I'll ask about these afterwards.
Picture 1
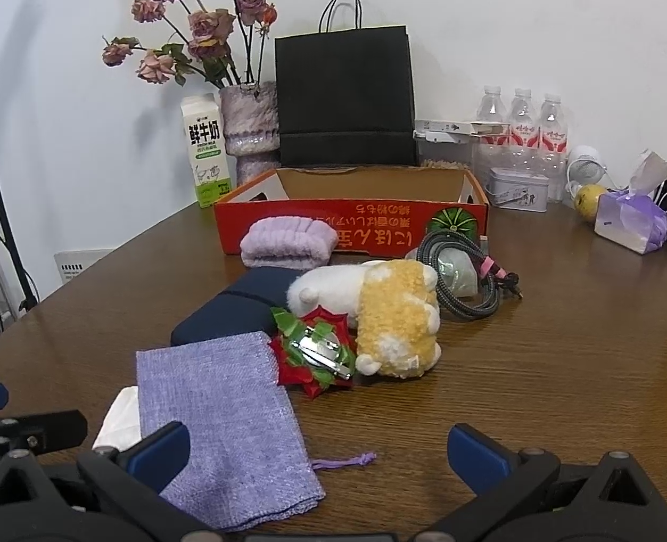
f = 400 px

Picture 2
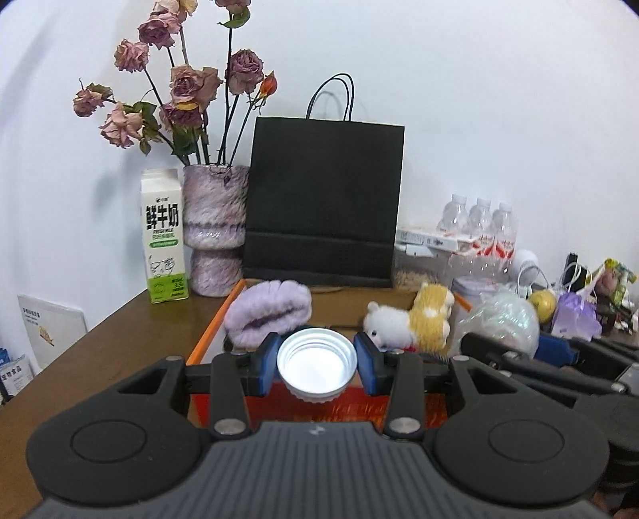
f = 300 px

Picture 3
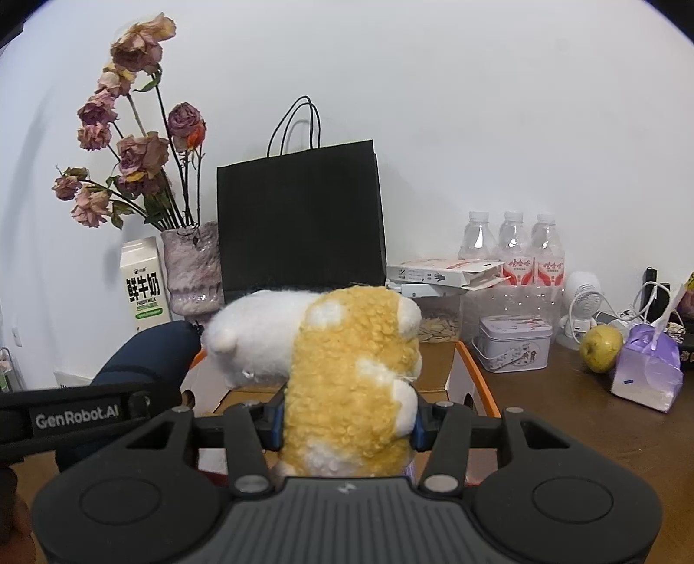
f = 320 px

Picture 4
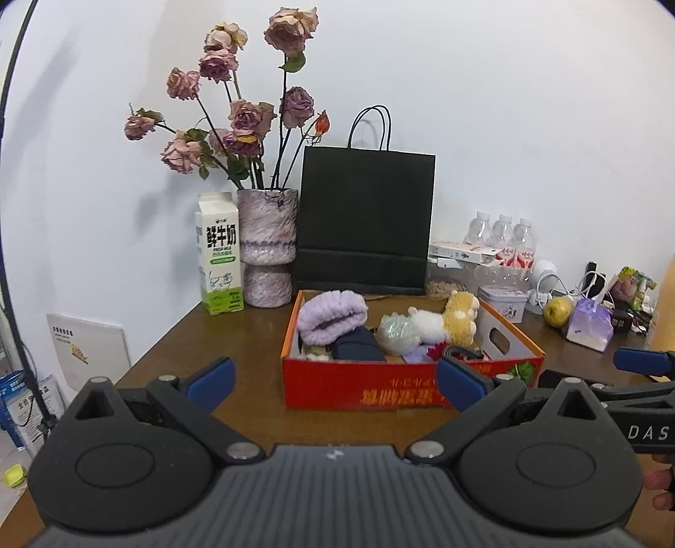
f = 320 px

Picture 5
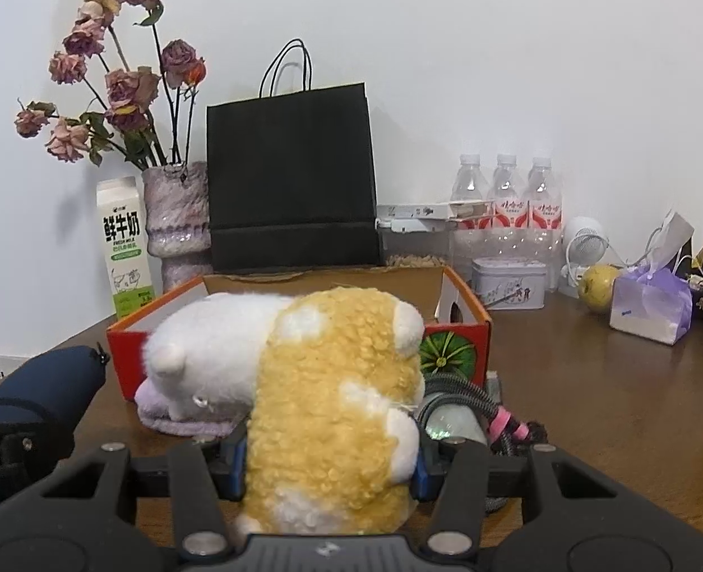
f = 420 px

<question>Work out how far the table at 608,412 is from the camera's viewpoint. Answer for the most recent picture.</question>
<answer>Its depth is about 28.6 centimeters.</answer>
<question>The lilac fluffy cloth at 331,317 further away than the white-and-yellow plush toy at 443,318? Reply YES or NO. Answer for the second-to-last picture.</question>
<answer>NO</answer>
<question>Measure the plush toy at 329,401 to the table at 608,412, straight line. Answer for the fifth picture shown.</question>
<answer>~29.4 centimeters</answer>
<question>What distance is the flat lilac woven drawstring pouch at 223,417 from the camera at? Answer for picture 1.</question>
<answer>Depth: 22.5 centimeters.</answer>
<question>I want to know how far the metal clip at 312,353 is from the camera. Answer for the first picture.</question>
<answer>About 25.2 centimeters from the camera.</answer>
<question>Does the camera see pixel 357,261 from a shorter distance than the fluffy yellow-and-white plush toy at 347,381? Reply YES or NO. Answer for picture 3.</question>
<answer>NO</answer>
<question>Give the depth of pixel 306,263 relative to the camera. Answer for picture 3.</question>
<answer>About 45.2 centimeters.</answer>
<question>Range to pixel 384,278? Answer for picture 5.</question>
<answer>52.5 centimeters.</answer>
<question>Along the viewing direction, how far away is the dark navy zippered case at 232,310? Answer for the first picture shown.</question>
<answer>31.4 centimeters.</answer>
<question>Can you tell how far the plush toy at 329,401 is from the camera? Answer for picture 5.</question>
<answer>The plush toy at 329,401 sits about 10.6 centimeters away.</answer>
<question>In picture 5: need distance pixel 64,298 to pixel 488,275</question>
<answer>Best guess: 89.8 centimeters.</answer>
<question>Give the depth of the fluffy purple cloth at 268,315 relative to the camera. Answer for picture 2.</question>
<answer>30.6 centimeters.</answer>
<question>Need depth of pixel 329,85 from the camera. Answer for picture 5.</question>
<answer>Roughly 65.4 centimeters from the viewpoint.</answer>
